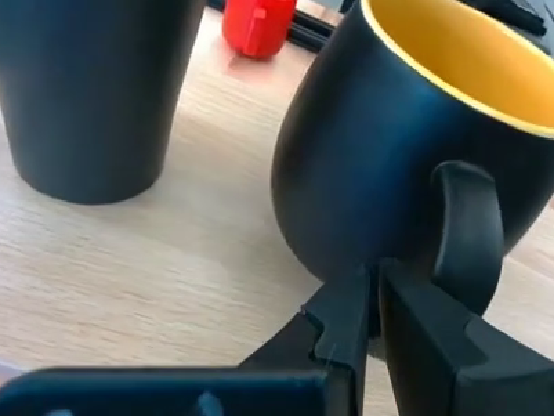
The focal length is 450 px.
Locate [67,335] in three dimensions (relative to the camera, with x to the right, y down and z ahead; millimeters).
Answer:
(-67, 41, 154)

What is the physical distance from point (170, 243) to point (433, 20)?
135mm

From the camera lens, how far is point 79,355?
150mm

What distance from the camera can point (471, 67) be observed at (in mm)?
169

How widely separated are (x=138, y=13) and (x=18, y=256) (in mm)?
95

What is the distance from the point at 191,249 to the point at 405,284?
0.119 metres

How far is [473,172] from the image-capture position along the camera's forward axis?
106 mm

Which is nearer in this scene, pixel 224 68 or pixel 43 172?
pixel 43 172

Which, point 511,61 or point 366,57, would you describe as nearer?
point 366,57

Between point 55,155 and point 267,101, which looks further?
point 267,101

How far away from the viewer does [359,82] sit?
0.121 meters

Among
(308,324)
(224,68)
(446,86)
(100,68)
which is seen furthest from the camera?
(224,68)

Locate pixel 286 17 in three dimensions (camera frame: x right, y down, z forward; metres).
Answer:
(0.013, -0.232, 0.542)

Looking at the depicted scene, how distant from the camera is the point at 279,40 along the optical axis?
0.562m

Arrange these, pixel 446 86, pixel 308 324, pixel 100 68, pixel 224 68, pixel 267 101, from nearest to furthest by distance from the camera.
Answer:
pixel 308 324 → pixel 446 86 → pixel 100 68 → pixel 267 101 → pixel 224 68

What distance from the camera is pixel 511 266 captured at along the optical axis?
9.31 inches

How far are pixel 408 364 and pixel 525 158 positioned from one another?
2.70 inches

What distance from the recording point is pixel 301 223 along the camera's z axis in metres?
0.149

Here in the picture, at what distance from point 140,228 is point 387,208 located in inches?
4.21

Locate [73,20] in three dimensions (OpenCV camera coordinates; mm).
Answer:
(-56, -53, 131)

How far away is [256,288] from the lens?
184 millimetres

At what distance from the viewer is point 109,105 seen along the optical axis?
6.24 inches
